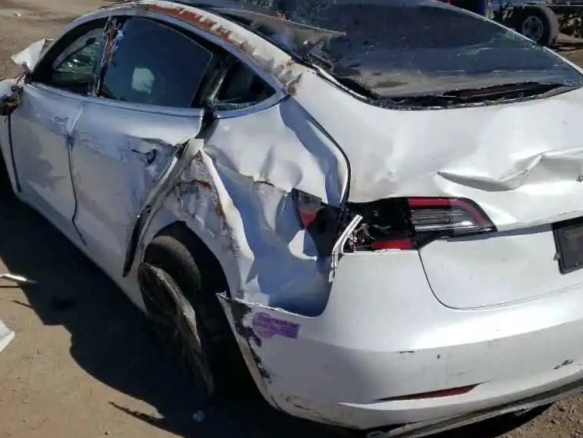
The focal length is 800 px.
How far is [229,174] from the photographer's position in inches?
112

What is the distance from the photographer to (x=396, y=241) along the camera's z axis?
94.7 inches

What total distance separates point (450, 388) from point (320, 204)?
70cm

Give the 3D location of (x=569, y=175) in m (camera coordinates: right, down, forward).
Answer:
(0.90, -0.14, 2.57)

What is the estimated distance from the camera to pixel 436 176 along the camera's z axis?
2409 millimetres

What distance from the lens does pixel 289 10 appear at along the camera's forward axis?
355cm

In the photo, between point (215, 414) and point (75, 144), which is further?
point (75, 144)

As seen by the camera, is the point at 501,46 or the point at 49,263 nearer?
the point at 501,46

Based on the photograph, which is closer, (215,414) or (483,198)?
(483,198)

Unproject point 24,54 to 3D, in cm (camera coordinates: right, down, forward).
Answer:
(-168, -103, 506)

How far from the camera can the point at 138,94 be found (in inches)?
144

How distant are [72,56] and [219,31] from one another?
153 cm

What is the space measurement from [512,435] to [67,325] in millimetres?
2149

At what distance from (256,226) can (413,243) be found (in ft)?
1.79

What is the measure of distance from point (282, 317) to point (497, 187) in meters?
0.78

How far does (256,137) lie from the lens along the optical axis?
2815mm

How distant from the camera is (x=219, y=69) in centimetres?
320

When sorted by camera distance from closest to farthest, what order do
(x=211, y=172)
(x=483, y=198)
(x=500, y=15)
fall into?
(x=483, y=198), (x=211, y=172), (x=500, y=15)

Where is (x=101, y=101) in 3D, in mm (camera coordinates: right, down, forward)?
(-923, -572, 3903)

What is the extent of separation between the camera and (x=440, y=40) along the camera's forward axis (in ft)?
11.1

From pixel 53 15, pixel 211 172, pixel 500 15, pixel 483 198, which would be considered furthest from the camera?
pixel 53 15

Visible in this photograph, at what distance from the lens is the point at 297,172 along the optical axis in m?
2.57

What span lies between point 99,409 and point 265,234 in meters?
1.22
